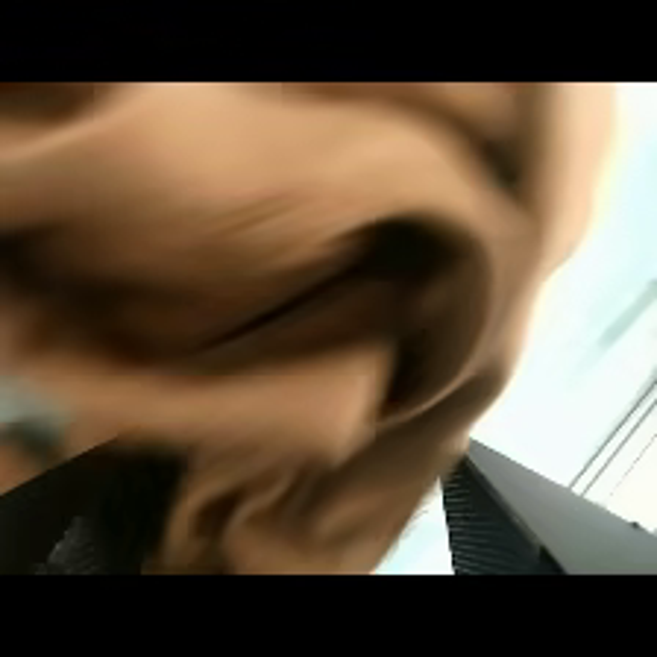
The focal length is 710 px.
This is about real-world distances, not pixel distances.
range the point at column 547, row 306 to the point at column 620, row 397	107 mm
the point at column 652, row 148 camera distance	358 mm
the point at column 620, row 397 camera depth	394 mm
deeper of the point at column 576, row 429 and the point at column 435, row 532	the point at column 576, row 429
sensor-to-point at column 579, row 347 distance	351 mm
